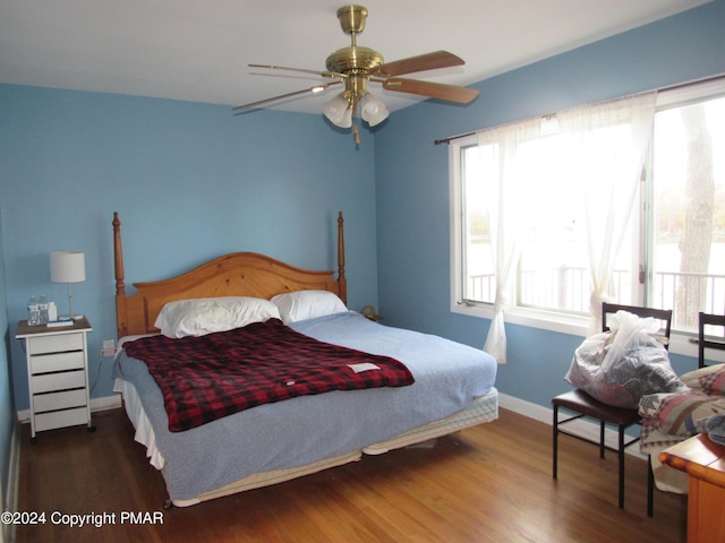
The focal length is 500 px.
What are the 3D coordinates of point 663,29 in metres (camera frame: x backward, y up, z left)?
(-2.78, 1.34, -1.67)

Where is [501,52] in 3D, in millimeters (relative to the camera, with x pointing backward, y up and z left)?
(-3270, 1432, -907)

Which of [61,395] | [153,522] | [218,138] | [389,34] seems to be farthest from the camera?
[218,138]

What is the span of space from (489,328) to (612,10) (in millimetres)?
2246

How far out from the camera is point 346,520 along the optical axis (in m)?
2.40

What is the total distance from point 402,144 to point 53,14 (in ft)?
9.73

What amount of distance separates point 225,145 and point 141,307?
1.56 m

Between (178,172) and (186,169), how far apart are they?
73mm

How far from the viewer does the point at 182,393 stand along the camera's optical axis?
2408 millimetres

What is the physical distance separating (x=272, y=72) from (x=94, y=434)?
2.80 meters

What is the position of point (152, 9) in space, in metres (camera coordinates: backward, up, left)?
(-2.48, 1.30, 1.04)

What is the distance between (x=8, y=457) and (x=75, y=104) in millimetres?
2544

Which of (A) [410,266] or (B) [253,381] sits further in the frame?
(A) [410,266]

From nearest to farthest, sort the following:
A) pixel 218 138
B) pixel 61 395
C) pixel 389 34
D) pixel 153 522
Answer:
1. pixel 153 522
2. pixel 389 34
3. pixel 61 395
4. pixel 218 138

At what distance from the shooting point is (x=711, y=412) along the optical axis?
188 cm

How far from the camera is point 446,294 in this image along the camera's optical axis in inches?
173

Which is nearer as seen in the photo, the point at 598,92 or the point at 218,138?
the point at 598,92

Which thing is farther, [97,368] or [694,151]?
[97,368]

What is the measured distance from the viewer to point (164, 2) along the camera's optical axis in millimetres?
2410

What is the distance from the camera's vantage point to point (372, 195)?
521 cm

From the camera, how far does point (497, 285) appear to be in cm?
380

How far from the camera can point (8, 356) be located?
138 inches

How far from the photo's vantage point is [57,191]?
3785 millimetres
